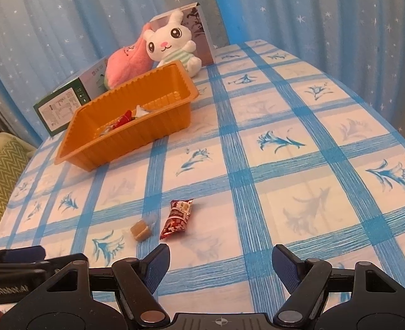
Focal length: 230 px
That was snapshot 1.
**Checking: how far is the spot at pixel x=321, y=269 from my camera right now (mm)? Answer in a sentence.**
Looking through the camera, the spot at pixel x=321, y=269 is about 75 millimeters away.

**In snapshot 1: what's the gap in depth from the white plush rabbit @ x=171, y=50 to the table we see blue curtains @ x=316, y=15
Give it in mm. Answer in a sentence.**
Relative to the camera, the table we see blue curtains @ x=316, y=15 is deeper than the white plush rabbit @ x=171, y=50 by 84 millimeters.

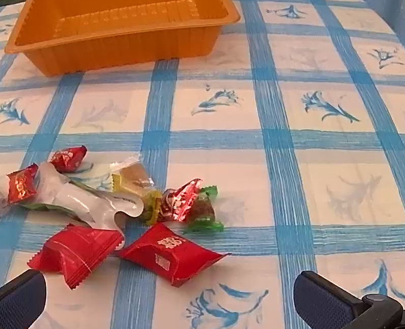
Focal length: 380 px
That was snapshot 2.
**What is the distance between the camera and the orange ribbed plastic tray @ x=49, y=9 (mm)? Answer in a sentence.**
The picture puts the orange ribbed plastic tray @ x=49, y=9 at a depth of 519 millimeters.

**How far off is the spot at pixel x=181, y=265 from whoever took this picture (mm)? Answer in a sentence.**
The estimated depth of the spot at pixel x=181, y=265 from the camera is 237 millimeters.

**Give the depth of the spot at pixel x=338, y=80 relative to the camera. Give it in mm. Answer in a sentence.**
Relative to the camera, the spot at pixel x=338, y=80 sits at a depth of 425 millimeters.

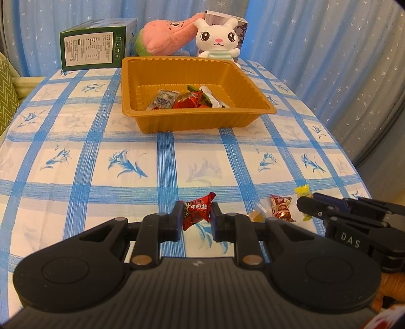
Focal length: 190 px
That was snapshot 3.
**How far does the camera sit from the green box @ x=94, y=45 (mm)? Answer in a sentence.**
The range from the camera to the green box @ x=94, y=45 is 388 millimeters.

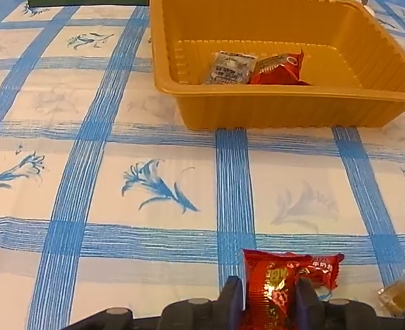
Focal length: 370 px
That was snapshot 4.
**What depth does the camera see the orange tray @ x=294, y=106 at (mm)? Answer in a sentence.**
The depth of the orange tray @ x=294, y=106 is 310 millimeters.

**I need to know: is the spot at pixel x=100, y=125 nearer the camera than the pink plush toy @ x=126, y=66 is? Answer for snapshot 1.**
yes

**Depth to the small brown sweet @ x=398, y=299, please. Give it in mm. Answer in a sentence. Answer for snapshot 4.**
The depth of the small brown sweet @ x=398, y=299 is 209 millimeters.

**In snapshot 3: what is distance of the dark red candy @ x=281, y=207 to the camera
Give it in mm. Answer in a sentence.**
The dark red candy @ x=281, y=207 sits 242 millimeters from the camera.

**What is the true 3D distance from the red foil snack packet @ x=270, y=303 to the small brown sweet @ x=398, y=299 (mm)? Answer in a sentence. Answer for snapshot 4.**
The distance from the red foil snack packet @ x=270, y=303 to the small brown sweet @ x=398, y=299 is 133 millimeters.

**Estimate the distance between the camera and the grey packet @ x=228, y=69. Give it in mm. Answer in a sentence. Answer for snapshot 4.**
The grey packet @ x=228, y=69 is at a depth of 360 millimeters.

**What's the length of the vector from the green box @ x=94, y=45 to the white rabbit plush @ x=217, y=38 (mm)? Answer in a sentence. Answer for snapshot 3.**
The straight-line distance between the green box @ x=94, y=45 and the white rabbit plush @ x=217, y=38 is 342 millimeters.

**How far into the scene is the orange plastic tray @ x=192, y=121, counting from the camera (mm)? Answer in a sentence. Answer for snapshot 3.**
The distance from the camera to the orange plastic tray @ x=192, y=121 is 308 millimeters.

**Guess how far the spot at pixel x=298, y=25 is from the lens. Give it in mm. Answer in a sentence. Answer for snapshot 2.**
The spot at pixel x=298, y=25 is at a depth of 515 millimeters.

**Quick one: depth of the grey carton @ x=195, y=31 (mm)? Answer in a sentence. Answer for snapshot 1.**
The grey carton @ x=195, y=31 has a depth from the camera of 563 millimeters.

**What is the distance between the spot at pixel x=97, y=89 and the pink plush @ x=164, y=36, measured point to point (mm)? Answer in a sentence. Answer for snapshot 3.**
Going straight from the spot at pixel x=97, y=89 to the pink plush @ x=164, y=36 covers 264 millimeters.

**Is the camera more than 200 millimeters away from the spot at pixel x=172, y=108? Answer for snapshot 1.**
yes

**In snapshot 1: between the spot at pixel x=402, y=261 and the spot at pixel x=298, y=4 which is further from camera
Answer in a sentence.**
Of the two, the spot at pixel x=402, y=261 and the spot at pixel x=298, y=4, the farther is the spot at pixel x=298, y=4.

